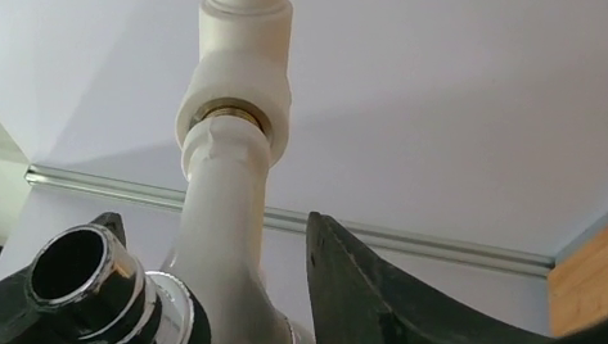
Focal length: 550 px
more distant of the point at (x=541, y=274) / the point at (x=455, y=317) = point at (x=541, y=274)
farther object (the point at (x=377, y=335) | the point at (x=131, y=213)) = point at (x=131, y=213)
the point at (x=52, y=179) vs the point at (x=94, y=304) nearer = point at (x=94, y=304)
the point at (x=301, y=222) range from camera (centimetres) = 98.1
